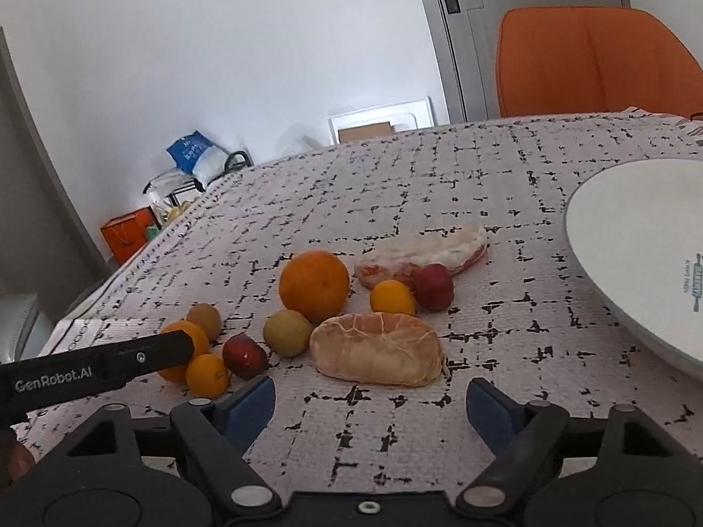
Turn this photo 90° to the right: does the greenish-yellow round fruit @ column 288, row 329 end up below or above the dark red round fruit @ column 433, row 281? above
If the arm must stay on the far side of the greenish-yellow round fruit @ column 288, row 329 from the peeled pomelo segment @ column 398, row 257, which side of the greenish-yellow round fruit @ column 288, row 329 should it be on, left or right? left
